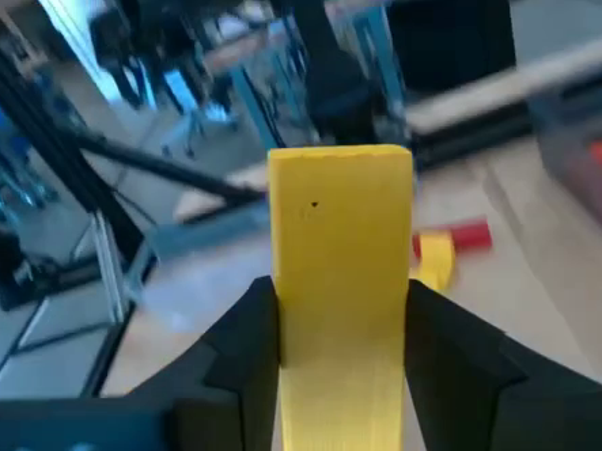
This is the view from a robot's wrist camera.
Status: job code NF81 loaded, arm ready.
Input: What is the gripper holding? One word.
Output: Block
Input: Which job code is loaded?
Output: The loaded job code is NF81.
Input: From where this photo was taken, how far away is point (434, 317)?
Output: Depth: 8.5 cm.
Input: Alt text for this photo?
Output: A close-up view from a gripper above a table, with a blurry workspace in the background.
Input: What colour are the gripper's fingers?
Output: Black
